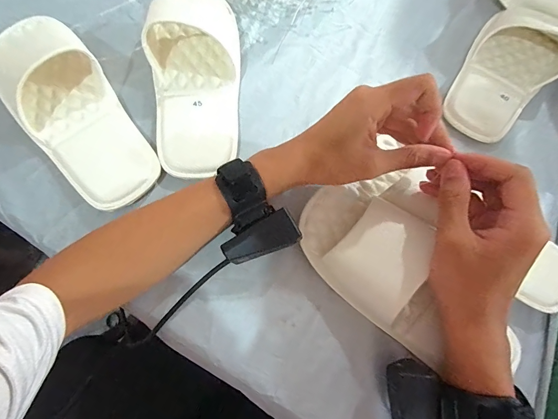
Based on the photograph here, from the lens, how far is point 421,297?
0.333 meters

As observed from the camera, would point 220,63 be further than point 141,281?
Yes

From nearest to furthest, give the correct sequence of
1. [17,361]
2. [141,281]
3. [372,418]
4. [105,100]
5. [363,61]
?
[17,361] → [141,281] → [372,418] → [105,100] → [363,61]

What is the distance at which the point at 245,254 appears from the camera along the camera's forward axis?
0.306m

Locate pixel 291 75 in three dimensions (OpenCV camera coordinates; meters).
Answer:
(0.012, -0.162, 0.410)

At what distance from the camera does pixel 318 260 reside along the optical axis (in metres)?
0.324

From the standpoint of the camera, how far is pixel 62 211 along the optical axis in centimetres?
32.2

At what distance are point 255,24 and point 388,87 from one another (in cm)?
24.0

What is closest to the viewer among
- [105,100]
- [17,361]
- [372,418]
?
[17,361]

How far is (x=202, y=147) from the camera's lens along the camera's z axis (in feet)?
1.119

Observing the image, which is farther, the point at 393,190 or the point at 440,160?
the point at 393,190

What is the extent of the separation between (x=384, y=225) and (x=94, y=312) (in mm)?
265

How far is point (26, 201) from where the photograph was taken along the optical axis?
1.056 ft

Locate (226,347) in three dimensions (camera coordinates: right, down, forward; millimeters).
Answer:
(-51, 127, 308)

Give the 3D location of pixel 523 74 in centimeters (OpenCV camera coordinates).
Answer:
(29.8, -16.9, 46.0)

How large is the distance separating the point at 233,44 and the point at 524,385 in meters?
0.456

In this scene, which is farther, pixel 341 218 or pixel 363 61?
pixel 363 61

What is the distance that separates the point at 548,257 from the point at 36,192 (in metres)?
0.531

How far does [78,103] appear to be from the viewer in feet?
1.129

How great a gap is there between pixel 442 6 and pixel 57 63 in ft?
1.644

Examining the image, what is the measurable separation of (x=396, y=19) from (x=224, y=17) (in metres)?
0.229

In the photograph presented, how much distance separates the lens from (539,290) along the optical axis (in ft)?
1.206

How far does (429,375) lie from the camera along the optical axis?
28.9 centimetres
